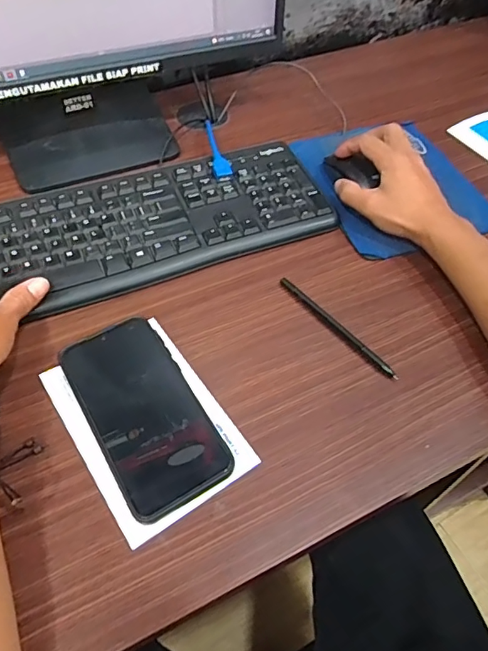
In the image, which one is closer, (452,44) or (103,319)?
(103,319)

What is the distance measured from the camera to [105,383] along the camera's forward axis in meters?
0.390

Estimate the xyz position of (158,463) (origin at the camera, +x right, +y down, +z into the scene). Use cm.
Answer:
(-6.1, 9.9, 35.2)

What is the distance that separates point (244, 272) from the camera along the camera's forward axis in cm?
47.4

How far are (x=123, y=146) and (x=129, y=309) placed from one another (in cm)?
24.3

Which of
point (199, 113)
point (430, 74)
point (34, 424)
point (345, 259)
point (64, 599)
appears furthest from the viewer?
point (430, 74)

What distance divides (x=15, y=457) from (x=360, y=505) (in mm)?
257

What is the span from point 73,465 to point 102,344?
0.100m

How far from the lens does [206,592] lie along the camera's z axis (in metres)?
0.317

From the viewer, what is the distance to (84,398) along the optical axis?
38.3 cm

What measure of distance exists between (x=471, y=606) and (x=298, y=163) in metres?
0.554

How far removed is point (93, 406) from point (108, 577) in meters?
0.121

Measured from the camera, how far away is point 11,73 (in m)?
0.504

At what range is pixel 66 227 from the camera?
19.04 inches

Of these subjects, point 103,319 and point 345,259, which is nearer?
point 103,319

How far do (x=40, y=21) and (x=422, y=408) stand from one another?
0.511m

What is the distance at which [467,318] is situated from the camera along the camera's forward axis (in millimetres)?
450

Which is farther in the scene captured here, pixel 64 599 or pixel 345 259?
pixel 345 259

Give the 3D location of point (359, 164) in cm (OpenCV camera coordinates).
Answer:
(12.4, -17.4, 52.8)

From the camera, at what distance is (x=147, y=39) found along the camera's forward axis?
535 millimetres

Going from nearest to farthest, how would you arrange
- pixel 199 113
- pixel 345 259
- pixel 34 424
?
pixel 34 424
pixel 345 259
pixel 199 113

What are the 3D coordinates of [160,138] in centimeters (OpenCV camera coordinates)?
(-10.1, -22.7, 59.5)

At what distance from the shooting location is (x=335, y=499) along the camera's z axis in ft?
1.169
